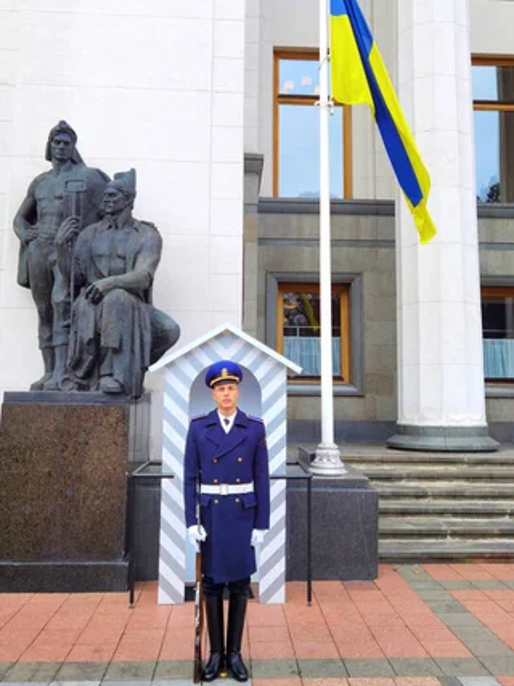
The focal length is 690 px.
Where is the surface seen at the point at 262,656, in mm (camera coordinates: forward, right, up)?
(4891, 40, -2161)

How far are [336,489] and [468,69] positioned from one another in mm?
8272

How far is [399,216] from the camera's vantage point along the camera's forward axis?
11964 millimetres

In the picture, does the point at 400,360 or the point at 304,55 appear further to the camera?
the point at 304,55

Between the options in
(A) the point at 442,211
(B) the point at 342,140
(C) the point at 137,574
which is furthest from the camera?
(B) the point at 342,140

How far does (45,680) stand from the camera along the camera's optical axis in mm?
4462

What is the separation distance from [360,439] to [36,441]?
837 cm

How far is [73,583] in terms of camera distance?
6.29 metres

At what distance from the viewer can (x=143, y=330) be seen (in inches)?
265

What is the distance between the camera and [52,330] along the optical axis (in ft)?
24.2

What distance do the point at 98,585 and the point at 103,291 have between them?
2.68m

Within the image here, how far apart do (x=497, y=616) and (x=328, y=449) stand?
211 centimetres

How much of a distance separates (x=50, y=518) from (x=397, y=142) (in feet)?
17.2

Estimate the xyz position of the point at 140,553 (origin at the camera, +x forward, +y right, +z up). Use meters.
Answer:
(6.75, -1.12, -2.01)

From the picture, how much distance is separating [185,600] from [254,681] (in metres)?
1.83

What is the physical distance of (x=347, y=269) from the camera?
1398 cm

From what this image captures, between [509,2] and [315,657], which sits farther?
[509,2]

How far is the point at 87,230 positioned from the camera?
711 cm

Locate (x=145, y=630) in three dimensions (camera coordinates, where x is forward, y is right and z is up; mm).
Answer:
(5388, -850, -2185)

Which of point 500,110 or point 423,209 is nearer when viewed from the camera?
point 423,209

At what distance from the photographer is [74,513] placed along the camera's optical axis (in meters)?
6.35

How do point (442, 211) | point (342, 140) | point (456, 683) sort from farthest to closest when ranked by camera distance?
point (342, 140), point (442, 211), point (456, 683)

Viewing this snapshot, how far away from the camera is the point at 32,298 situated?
785 centimetres
